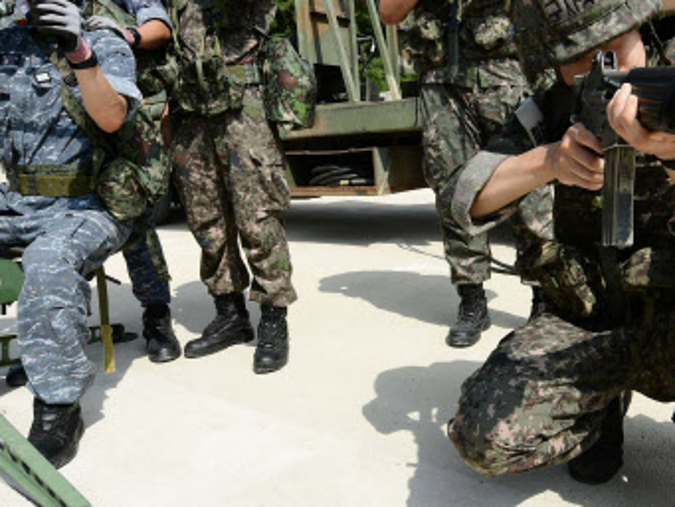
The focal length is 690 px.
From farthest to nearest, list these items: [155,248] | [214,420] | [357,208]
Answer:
[357,208], [155,248], [214,420]

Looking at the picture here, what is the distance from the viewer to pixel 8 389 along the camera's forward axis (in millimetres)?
2654

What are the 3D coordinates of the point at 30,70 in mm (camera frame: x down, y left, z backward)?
(-577, 940, -2263)

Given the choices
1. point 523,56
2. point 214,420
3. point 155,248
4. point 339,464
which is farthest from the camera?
point 155,248

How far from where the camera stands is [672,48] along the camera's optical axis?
147 centimetres

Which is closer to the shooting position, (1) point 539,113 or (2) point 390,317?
(1) point 539,113

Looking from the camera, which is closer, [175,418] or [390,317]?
[175,418]

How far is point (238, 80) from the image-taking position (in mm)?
2565

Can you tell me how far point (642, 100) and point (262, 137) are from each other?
5.69 ft

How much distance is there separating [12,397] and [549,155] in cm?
205

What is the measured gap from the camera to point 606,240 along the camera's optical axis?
4.07 ft

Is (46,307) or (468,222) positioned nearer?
(468,222)

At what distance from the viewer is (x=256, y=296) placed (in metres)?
2.67

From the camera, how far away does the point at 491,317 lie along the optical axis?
117 inches

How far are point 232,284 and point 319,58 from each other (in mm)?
2639

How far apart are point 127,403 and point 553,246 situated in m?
1.48

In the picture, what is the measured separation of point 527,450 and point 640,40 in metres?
0.91

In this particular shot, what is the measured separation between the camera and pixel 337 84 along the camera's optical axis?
212 inches

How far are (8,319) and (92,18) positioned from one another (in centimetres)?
187

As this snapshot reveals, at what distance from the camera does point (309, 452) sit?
1883 mm

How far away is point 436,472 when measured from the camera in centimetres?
171

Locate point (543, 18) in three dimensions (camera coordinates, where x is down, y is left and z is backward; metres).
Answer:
(-0.49, -0.43, -1.37)

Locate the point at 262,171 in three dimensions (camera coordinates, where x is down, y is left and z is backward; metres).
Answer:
(-0.31, 0.27, -2.61)
